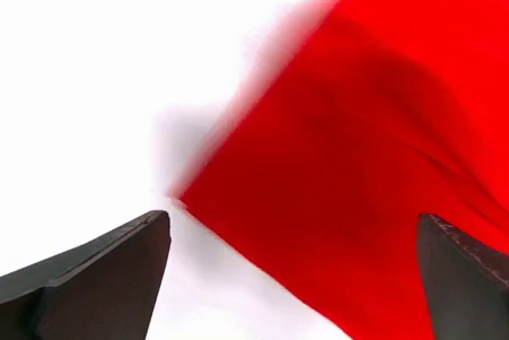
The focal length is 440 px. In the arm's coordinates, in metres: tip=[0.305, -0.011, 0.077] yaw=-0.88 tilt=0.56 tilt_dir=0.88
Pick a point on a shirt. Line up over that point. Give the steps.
Shirt: pixel (439, 157)
Where the gripper would land: (313, 161)
Offset right in the picture ≈ 0.058 m
Offset up in the picture ≈ 0.005 m
Picture right, in the arm's axes = (cos(yaw), sin(yaw)) = (cos(-0.88), sin(-0.88)) = (0.637, -0.771)
Picture up, in the arm's axes = (-sin(yaw), cos(yaw)) = (0.771, 0.637)
Move = offset right × picture right + offset up × picture up = 0.058 × (0.637, -0.771) + 0.005 × (0.771, 0.637) = (0.041, -0.042) m
Goal = tip + move = (0.305, -0.011) + (0.041, -0.042) = (0.346, -0.053) m
Length of the move = √(0.041² + (-0.042)²) = 0.059 m
Lined up before moving (within 0.02 m)? 0.059 ≥ 0.02, so no
